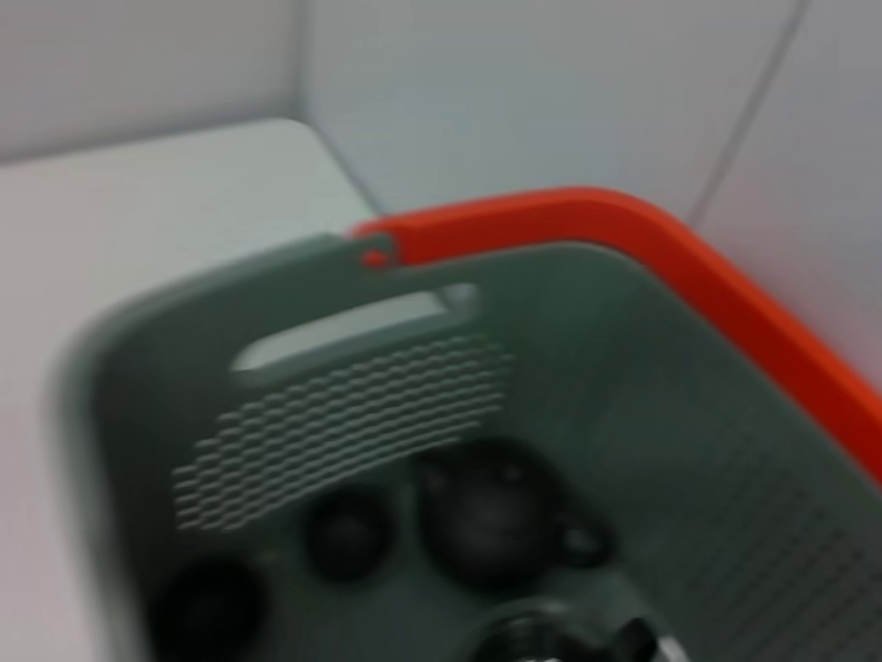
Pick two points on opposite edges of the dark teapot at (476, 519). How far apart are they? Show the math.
Real size ~ 8.3 cm
Edges: (422, 532), (568, 498)
Size in the image = sqrt((568 - 422)**2 + (532 - 498)**2) = 150 px
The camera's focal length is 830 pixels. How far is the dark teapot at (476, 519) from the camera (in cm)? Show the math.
Distance from the camera = focal length * real size / size in the image = 830 * 8.3 / 150 = 45.9 cm
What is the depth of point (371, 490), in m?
0.466
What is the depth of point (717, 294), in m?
0.383
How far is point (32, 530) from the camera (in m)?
0.434
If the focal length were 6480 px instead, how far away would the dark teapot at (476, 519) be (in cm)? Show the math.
Distance from the camera = focal length * real size / size in the image = 6480 * 8.3 / 150 = 358.6 cm
